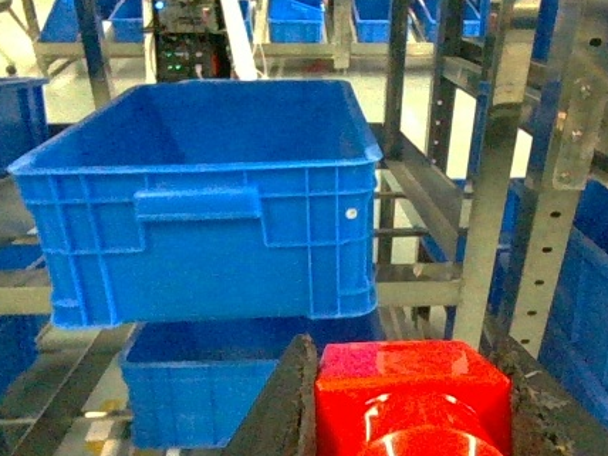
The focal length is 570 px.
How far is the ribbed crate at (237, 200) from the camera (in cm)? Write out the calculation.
Physical span ≈ 30.2 cm
Opposite edges: (27, 208), (372, 196)
Span in the image = sqrt((372 - 27)^2 + (208 - 196)^2) = 345 px
Depth = focal length * physical span / span in the image = 570 * 30.2 / 345 = 49.9 cm
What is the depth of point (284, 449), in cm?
6.9
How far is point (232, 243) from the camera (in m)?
0.52
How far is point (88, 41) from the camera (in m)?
1.19
